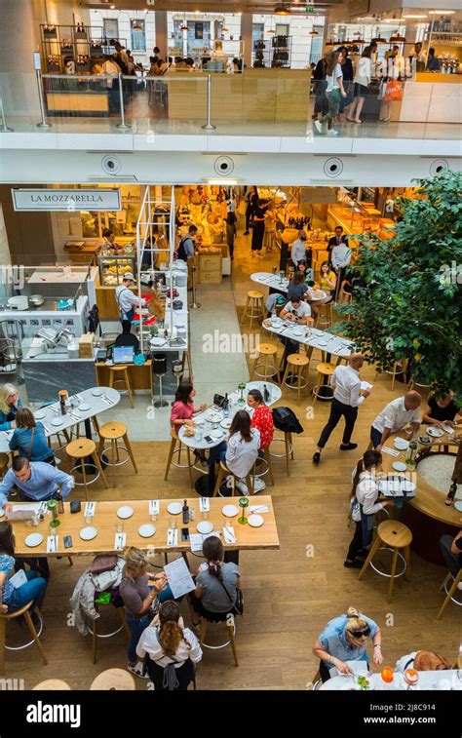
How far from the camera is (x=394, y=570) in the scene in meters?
5.75

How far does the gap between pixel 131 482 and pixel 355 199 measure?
12362 mm

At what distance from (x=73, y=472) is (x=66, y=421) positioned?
0.88 m

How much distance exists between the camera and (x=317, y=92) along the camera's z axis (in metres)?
9.84

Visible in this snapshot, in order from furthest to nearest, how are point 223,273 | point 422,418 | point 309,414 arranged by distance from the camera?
point 223,273, point 309,414, point 422,418

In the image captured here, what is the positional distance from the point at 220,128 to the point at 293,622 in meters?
7.74

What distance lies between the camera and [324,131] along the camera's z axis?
9.92 m

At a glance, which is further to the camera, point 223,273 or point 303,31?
point 303,31

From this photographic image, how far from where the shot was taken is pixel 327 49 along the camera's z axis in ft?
63.5

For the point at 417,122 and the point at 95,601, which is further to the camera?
the point at 417,122

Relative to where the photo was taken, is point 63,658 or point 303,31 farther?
point 303,31

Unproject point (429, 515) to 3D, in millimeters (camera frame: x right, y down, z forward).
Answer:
(2023, 1491, 5898)

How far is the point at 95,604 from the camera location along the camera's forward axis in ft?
16.3

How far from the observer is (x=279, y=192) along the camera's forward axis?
685 inches

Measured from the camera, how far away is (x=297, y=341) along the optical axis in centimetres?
930

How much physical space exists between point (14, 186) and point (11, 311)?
387cm

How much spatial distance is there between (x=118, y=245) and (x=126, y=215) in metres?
2.70

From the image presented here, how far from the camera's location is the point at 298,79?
9812 millimetres

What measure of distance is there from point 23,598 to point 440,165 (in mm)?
9712

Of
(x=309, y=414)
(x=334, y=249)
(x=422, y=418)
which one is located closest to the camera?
(x=422, y=418)

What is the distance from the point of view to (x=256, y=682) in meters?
5.08

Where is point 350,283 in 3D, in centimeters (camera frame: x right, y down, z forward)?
(231, -166, 1120)

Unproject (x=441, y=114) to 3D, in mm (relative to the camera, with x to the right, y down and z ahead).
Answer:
(3697, -4478, 10180)
